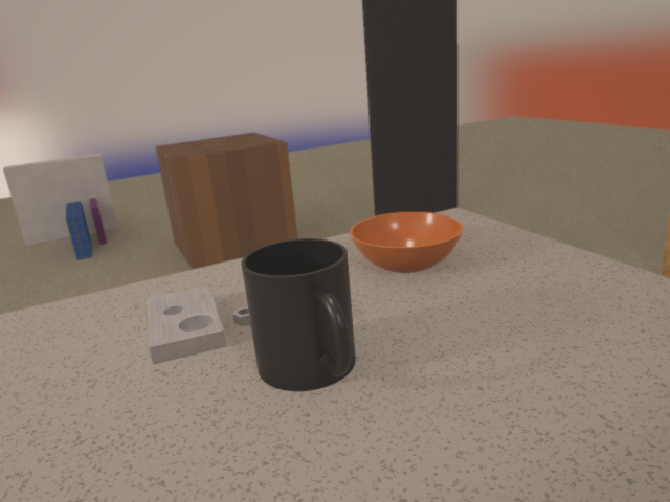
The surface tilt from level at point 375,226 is 66°.
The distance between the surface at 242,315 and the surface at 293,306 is 0.14 meters.
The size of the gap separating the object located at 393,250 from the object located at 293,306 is 0.12 meters.
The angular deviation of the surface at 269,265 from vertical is 0°.
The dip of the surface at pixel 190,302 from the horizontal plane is 0°.
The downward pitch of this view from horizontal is 20°.
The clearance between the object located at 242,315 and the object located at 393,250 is 0.13 meters.
